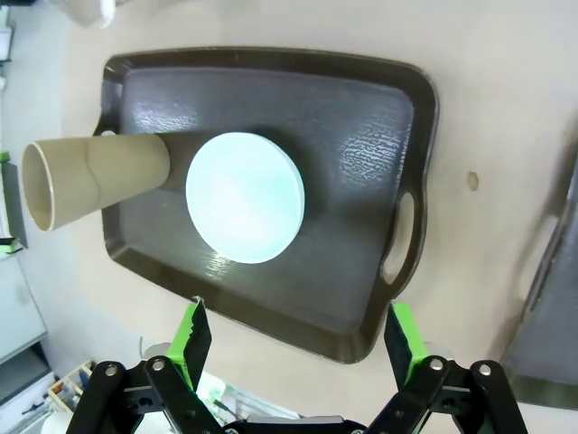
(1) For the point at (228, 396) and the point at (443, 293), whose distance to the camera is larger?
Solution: point at (228, 396)
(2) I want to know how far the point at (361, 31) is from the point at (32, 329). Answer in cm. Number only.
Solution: 480.2
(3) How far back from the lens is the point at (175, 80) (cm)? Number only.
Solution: 32.7
